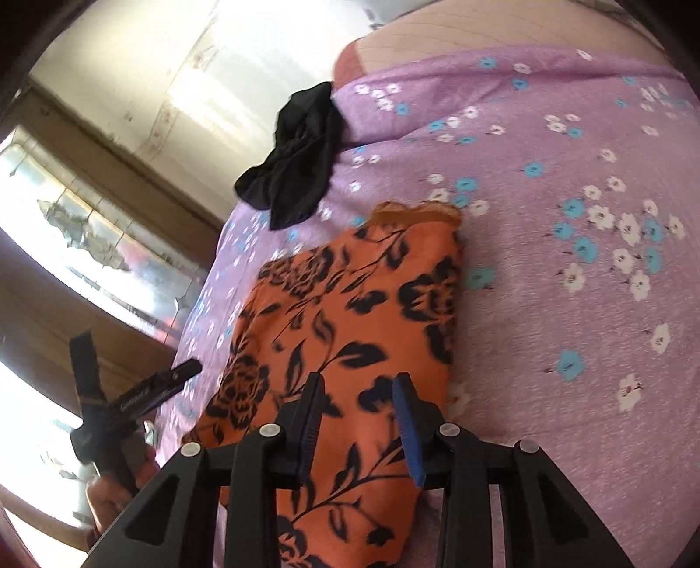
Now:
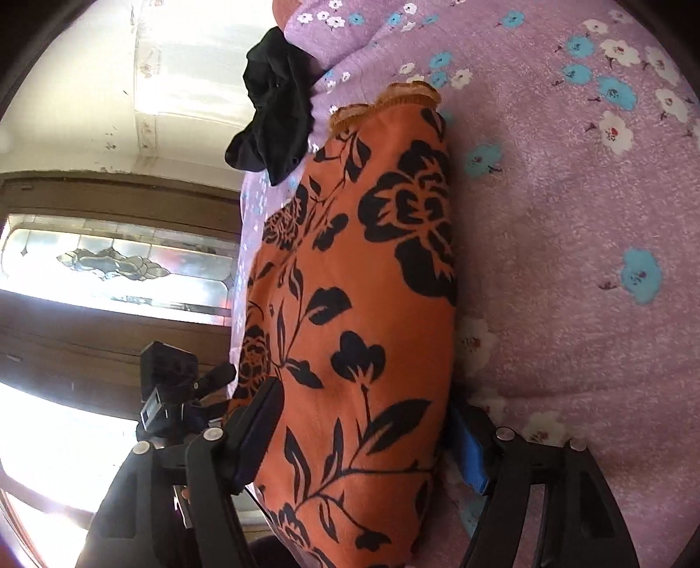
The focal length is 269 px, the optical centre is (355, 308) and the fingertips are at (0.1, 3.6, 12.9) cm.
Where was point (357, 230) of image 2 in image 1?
[395, 308]
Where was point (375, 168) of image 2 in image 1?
[415, 266]
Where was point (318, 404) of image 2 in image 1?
[335, 431]
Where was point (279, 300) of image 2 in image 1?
[295, 340]
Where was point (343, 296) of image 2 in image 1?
[379, 352]
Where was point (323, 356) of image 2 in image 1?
[349, 393]
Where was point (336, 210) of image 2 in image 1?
[374, 286]
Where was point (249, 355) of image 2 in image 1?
[238, 380]
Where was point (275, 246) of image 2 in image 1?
[281, 290]
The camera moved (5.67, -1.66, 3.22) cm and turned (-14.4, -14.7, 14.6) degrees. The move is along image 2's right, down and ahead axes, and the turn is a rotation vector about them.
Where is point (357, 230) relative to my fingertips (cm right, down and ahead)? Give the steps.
Match in image 1: (395, 308)
Lens distortion: small
Without the rotation = (395, 308) rotated by (14.4, 14.7, -14.6) degrees = (462, 216)
Shift in x = 462 − 357 = 105 px
Pixels from centre = 462 − 355 = 107 px
Depth = (focal length × move right − pixels from centre × move ahead) ÷ shift = (269 × 5.67 − 107 × 3.22) ÷ 105 = (1525.23 − 344.54) ÷ 105 = 1180.69 ÷ 105 = 11.2 cm
Right of the camera = (x − centre x) × depth ÷ focal length = (357 − 355) × 11.2 ÷ 269 = 0.1 cm
Down from the camera = (y − centre y) × depth ÷ focal length = (230 − 308) × 11.2 ÷ 269 = -3.2 cm
Offset = (right, down, depth) − fingertips = (0.1, -3.2, 11.2) − (0.1, 3.6, 12.9) = (0.0, -6.8, -1.7) cm
Is that point where the fingertips would close? no
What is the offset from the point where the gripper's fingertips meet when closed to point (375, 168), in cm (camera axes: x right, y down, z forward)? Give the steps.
Match in image 1: (415, 266)
Lens distortion: noticeable, but triangulation still works here
Without the rotation = (415, 266) rotated by (14.4, 14.7, -14.6) degrees = (477, 158)
Shift in x = 477 − 375 = 102 px
Pixels from centre = 477 − 355 = 122 px
Depth = (focal length × move right − pixels from centre × move ahead) ÷ shift = (269 × 5.67 − 122 × 3.22) ÷ 102 = (1525.23 − 392.84) ÷ 102 = 1132.39 ÷ 102 = 11.1 cm
Right of the camera ≈ 0.9 cm
Down from the camera ≈ -6.3 cm
Offset = (right, down, depth) − fingertips = (0.9, -6.3, 11.1) − (0.1, 3.6, 12.9) = (0.8, -9.9, -1.8) cm
Is that point where the fingertips would close? no
